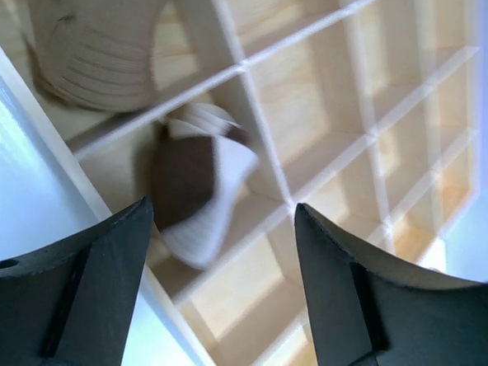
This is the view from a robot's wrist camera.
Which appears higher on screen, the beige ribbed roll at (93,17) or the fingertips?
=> the beige ribbed roll at (93,17)
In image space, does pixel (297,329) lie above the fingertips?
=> no
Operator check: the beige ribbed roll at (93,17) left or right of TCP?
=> left
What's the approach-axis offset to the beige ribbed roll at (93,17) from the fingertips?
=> 0.052 m
